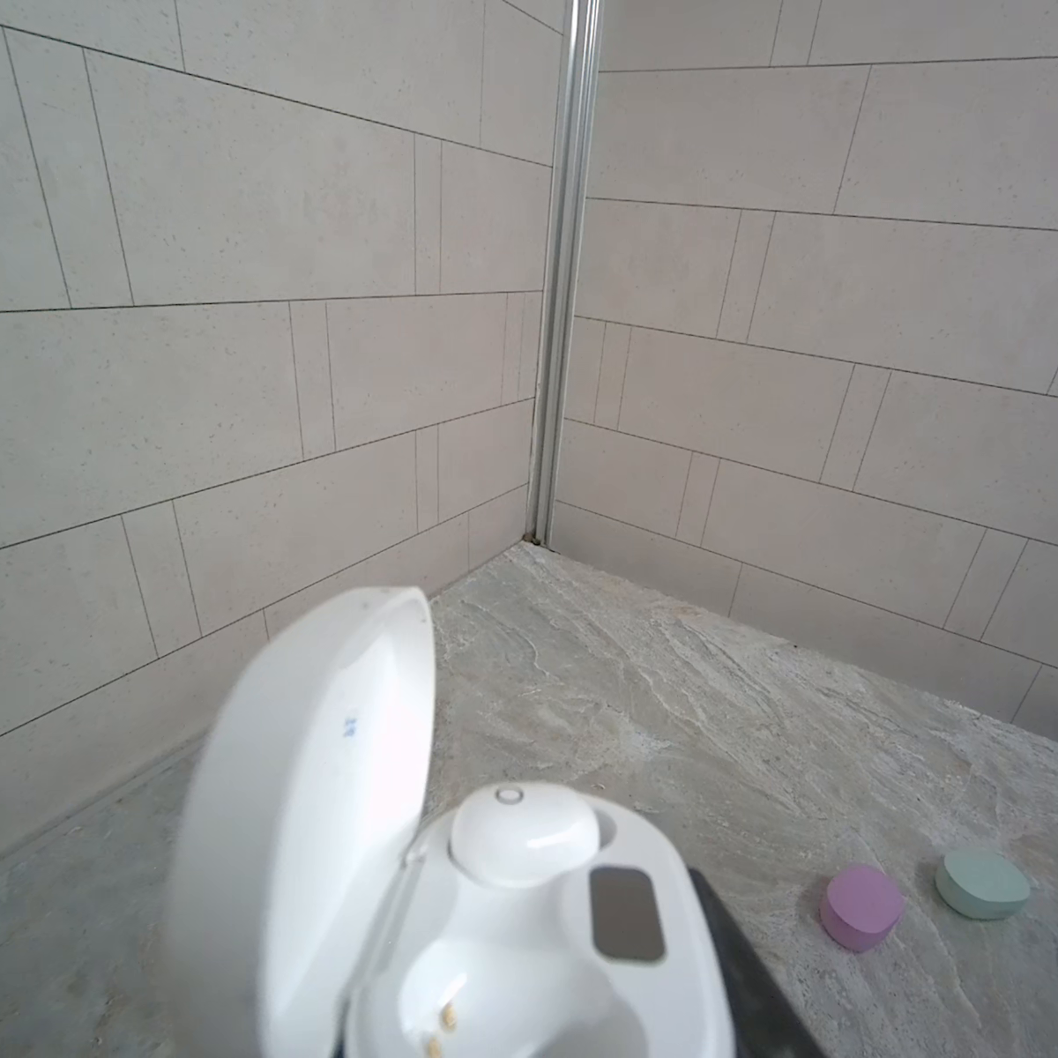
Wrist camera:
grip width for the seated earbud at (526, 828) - 2.1 cm
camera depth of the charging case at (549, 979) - 6.6 cm
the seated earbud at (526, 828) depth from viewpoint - 8.3 cm
